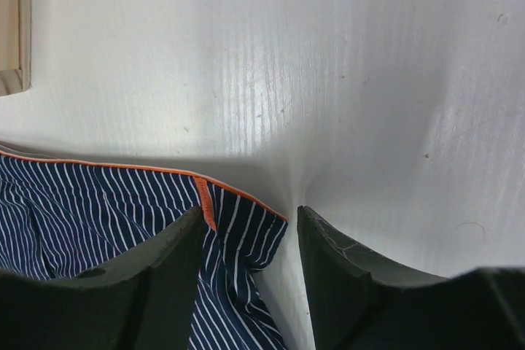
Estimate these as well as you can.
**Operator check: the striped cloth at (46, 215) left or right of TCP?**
That's left.

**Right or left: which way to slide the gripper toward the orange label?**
Left!

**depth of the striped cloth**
The camera is 9.0 in from the striped cloth.

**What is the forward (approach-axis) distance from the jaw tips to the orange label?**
Roughly 0.8 in ahead of the tips.

